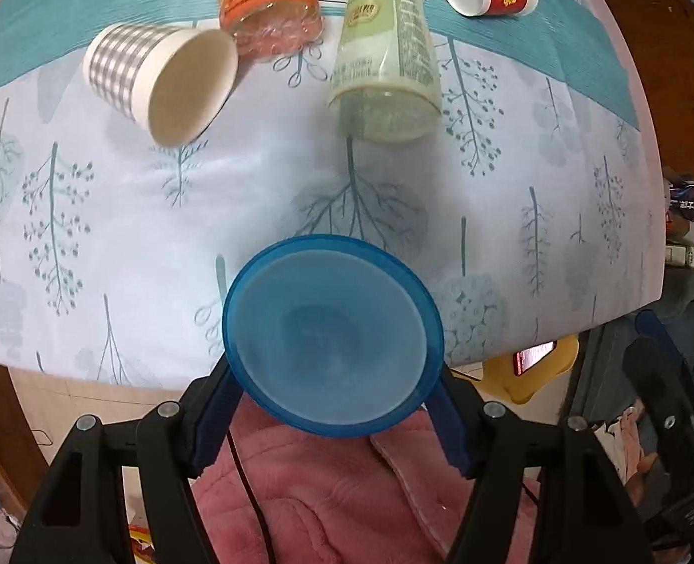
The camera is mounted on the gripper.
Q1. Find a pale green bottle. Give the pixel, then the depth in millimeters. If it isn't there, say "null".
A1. (385, 63), 124 millimetres

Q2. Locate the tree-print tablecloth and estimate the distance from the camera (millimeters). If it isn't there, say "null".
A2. (92, 228), 156 millimetres

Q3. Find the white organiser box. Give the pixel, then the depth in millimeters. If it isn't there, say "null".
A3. null

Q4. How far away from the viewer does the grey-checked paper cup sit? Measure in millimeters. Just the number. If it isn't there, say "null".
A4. 101

